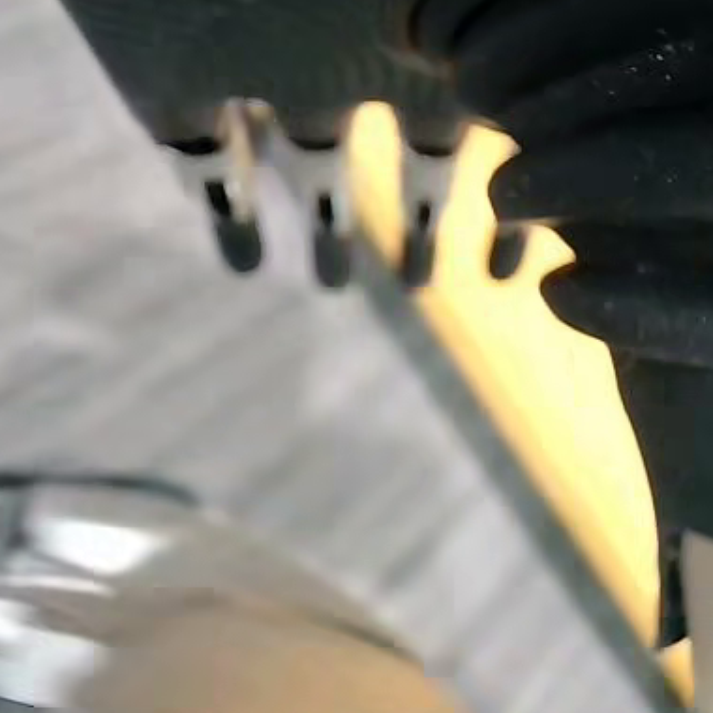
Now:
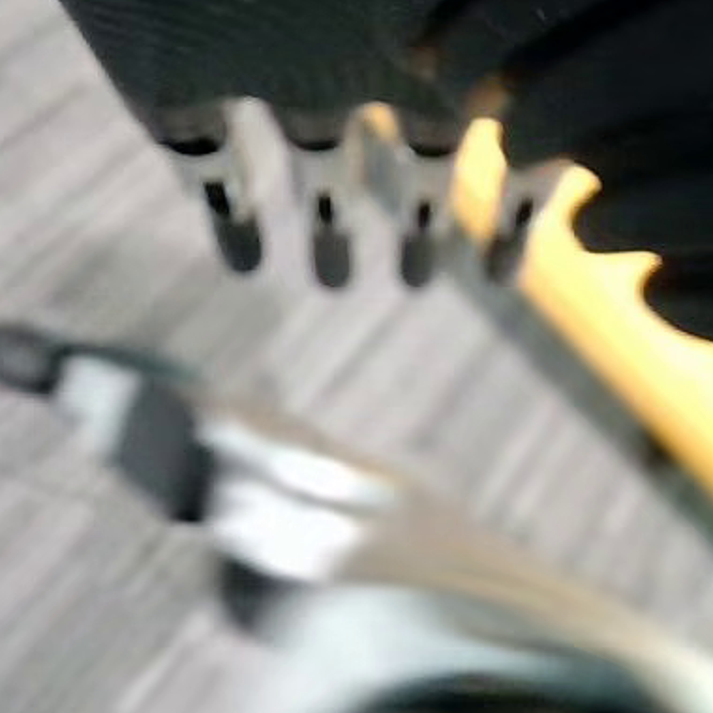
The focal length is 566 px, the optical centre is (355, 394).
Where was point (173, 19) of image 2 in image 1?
on the gripper
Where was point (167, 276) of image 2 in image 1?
[222, 466]
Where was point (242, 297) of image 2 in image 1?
[293, 495]
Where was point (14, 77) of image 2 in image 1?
[113, 247]
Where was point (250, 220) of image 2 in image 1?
on the gripper
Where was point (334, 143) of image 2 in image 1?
on the gripper
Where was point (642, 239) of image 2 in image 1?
on the gripper
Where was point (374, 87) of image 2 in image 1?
on the gripper
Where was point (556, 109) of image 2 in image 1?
on the gripper
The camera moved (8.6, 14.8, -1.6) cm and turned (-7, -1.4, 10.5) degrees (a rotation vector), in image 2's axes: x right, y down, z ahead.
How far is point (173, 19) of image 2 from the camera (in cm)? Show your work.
Match in image 1: it moves with the camera, so can't triangulate
Depth ≈ 7.2 cm
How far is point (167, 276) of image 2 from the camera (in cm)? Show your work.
Match in image 1: (222, 466)
Lens distortion: small
Without the rotation = (222, 466) rotated by (7, 1.4, -10.5) degrees = (247, 418)
Disparity in y = 418 - 276 = 142 px
Pixels from centre = 418 - 394 = 24 px
Depth = (focal length * move down - pixels from centre * move ahead) / disparity = (566 * 14.8 - 24 * (-1.6)) / 142 = (8376.8 - (-38.4)) / 142 = 8415.2 / 142 = 59.3 cm
